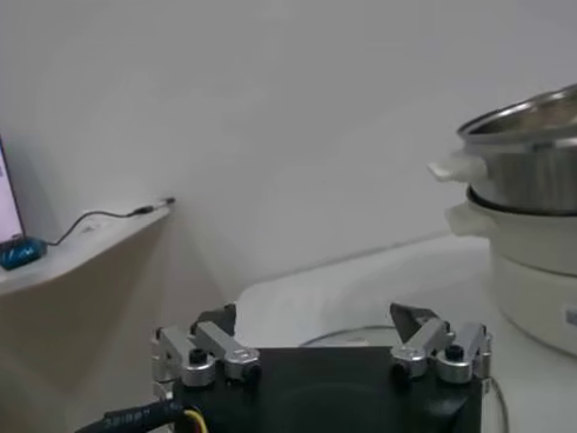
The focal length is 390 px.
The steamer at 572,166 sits 28.4 cm from the camera.
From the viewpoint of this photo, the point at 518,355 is 37.3 cm away.
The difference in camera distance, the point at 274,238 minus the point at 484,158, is 42.1 cm.
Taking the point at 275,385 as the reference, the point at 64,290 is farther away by 72.4 cm.
